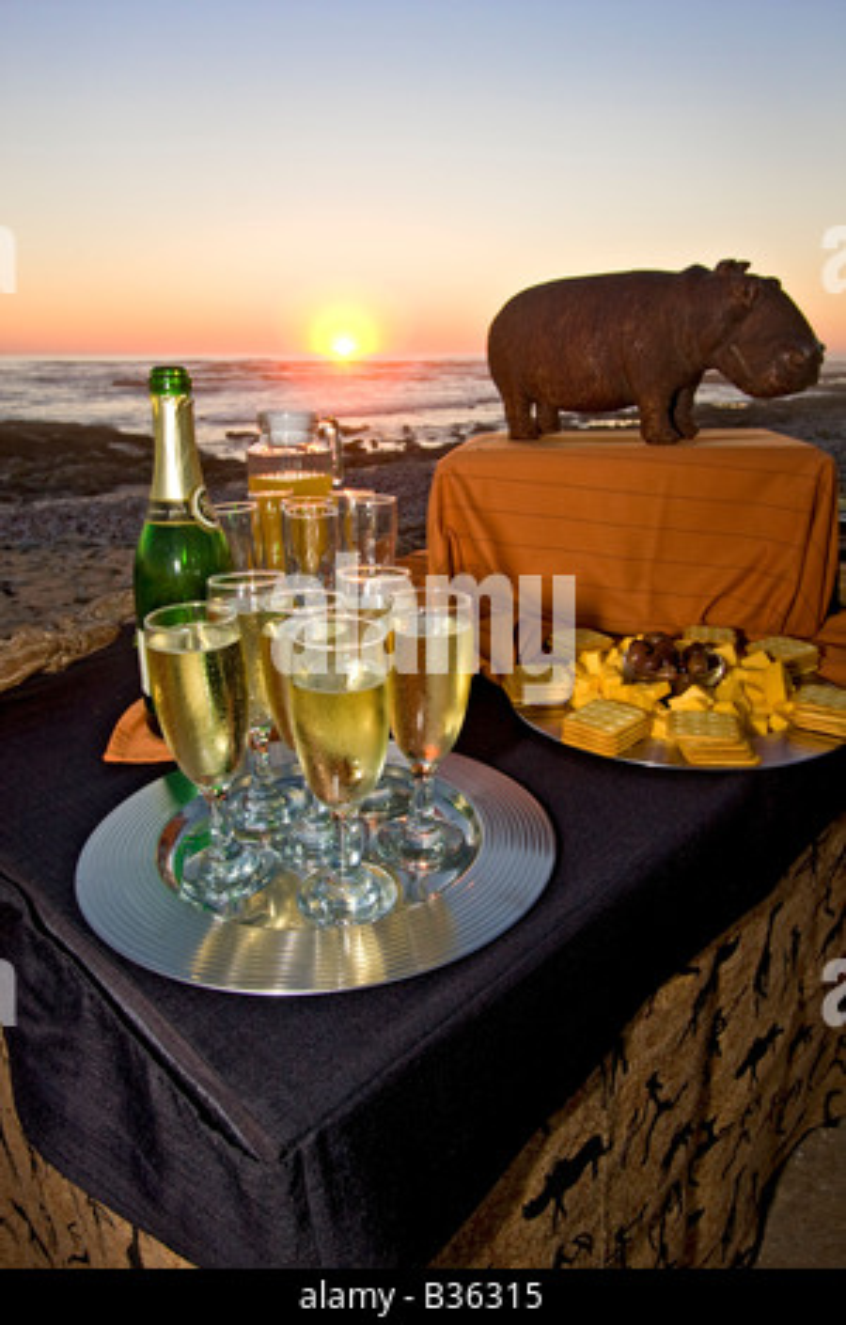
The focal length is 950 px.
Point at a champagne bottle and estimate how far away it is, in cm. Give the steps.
Location: (173, 514)
Endpoints: (156, 728), (181, 367)
Apparent size = sqrt((181 - 156)^2 + (728 - 367)^2) = 362 px
Physical size ≈ 30.7 cm
Depth = focal length * physical size / apparent size = 950 * 30.7 / 362 = 80.6 cm
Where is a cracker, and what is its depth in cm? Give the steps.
Location: (604, 725)
Endpoints: (562, 731), (647, 723)
Apparent size = sqrt((647 - 562)^2 + (731 - 723)^2) = 85 px
Physical size ≈ 6.9 cm
Depth = focal length * physical size / apparent size = 950 * 6.9 / 85 = 77.1 cm
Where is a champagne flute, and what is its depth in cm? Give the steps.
Location: (342, 756)
Endpoints: (336, 613), (348, 923)
Apparent size = sqrt((348 - 336)^2 + (923 - 613)^2) = 310 px
Physical size ≈ 17.6 cm
Depth = focal length * physical size / apparent size = 950 * 17.6 / 310 = 53.9 cm
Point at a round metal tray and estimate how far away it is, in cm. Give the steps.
Location: (274, 920)
Endpoints: (83, 914), (545, 880)
Apparent size = sqrt((545 - 83)^2 + (914 - 880)^2) = 463 px
Physical size ≈ 27.8 cm
Depth = focal length * physical size / apparent size = 950 * 27.8 / 463 = 57.0 cm
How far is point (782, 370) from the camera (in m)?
1.124
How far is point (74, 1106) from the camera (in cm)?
56.4
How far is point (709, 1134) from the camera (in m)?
0.874
